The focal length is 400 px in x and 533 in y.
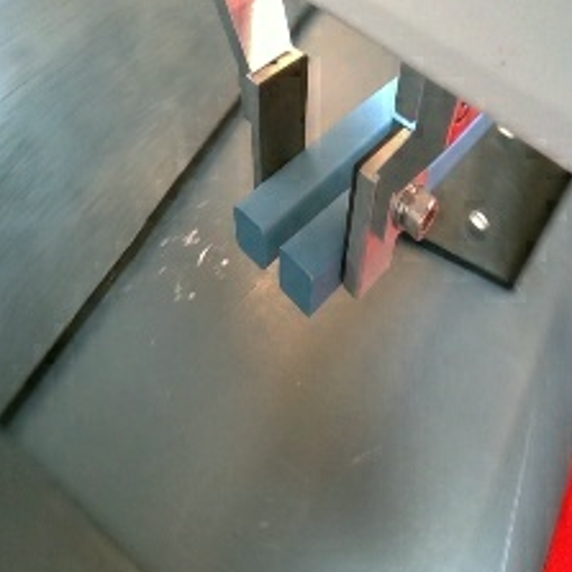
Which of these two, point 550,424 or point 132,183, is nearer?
point 550,424

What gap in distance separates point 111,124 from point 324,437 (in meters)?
0.200

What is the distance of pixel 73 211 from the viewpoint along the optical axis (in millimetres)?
245

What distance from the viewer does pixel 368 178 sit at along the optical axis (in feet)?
0.373

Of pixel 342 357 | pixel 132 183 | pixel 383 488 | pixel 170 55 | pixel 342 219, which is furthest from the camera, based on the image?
pixel 170 55

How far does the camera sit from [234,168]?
0.305 metres

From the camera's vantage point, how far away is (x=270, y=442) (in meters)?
0.212

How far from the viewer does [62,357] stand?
240 mm

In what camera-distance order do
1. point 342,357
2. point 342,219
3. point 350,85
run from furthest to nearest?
1. point 350,85
2. point 342,357
3. point 342,219

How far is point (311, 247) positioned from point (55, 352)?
18.4 centimetres

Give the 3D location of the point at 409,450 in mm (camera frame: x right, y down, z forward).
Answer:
(65, 65, 207)

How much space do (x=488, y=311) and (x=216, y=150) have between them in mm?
212

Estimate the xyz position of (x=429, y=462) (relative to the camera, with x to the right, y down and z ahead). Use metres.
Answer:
(0.074, 0.069, 0.203)

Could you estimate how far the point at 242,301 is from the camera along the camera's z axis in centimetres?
25.2

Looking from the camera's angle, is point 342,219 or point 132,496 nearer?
point 342,219

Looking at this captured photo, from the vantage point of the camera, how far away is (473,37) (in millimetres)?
62

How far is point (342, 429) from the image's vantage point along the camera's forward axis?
0.699 feet

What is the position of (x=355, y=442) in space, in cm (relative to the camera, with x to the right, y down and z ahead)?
(3.7, 6.2, 21.0)

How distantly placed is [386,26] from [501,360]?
19.8cm

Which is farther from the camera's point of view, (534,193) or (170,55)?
(170,55)

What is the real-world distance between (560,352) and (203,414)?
0.675ft

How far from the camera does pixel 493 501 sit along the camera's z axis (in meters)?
0.194

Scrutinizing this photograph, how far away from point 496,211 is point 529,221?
0.87 inches
